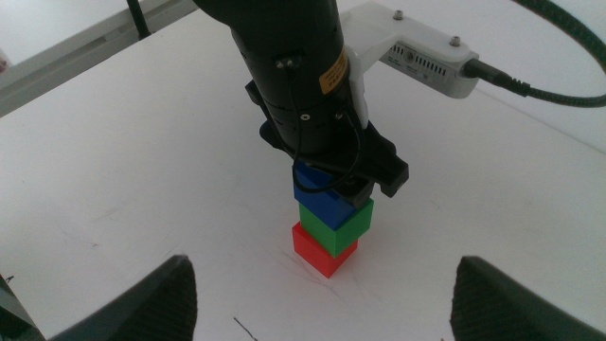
1. camera to the surface at (575, 57) longer than camera to the surface at (101, 129)?
no
2. camera to the surface at (291, 76) longer than camera to the surface at (574, 201)?
no
3. camera to the surface at (292, 57) longer than camera to the surface at (514, 60)?
no
4. Quick one: depth of the surface at (65, 194)? Roughly is fine. Answer in a sentence.
Along the camera's viewing axis, the surface at (65, 194) is 532 millimeters out.
